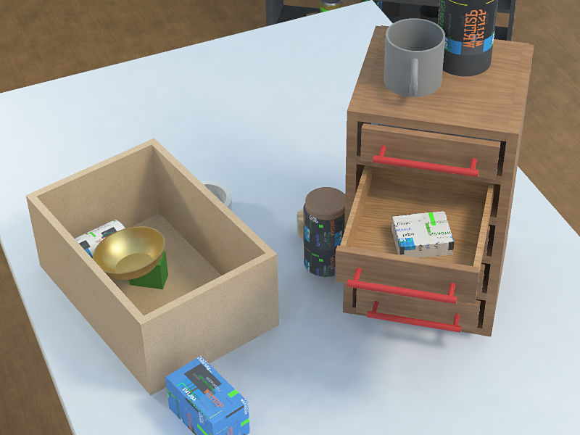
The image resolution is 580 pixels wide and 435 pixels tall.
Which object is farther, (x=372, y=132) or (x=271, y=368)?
(x=271, y=368)

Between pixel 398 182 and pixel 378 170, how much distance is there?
0.038 metres

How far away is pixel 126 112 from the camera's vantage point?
2.650m

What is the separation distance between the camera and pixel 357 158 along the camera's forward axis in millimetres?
1981

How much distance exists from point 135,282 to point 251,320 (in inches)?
9.80

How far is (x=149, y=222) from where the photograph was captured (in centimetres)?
239.4

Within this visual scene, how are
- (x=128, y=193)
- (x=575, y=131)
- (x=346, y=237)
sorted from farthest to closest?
(x=575, y=131), (x=128, y=193), (x=346, y=237)

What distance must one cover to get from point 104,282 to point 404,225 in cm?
49.1

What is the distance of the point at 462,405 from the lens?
2.064m

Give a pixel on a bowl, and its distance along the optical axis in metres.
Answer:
[130,252], 2.237 metres

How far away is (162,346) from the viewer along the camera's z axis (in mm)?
2037

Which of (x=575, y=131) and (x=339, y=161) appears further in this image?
(x=575, y=131)

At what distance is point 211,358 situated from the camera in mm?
2133

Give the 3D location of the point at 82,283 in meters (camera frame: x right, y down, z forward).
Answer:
(-0.348, 0.111, 2.143)

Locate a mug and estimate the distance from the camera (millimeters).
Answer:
(414, 65), 1883 millimeters

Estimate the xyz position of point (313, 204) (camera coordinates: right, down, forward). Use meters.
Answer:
(0.041, -0.023, 2.200)

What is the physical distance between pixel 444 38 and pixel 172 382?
2.220 feet

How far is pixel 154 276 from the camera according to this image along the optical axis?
2.244 m

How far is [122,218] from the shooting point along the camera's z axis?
2.360m
